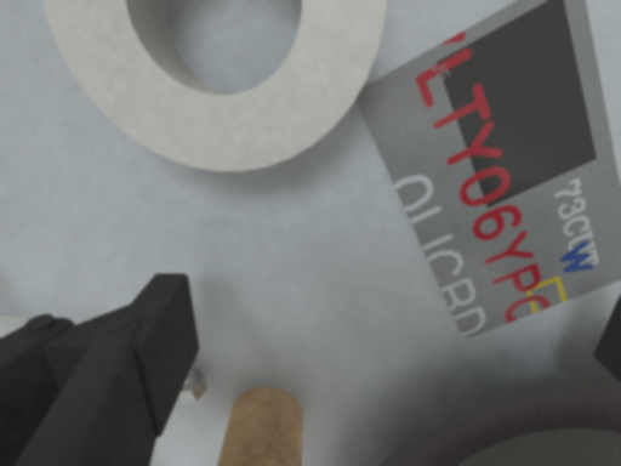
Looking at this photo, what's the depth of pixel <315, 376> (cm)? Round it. About 12 centimeters.
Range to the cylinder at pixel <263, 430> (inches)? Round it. 4 inches, roughly.
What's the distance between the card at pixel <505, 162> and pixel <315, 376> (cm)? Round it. Close to 9 centimeters.
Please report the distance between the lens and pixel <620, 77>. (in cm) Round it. Estimated at 8 centimeters.
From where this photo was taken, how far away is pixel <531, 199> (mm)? The camera is 94 millimeters from pixel <531, 199>.
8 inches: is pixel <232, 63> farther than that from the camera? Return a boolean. False
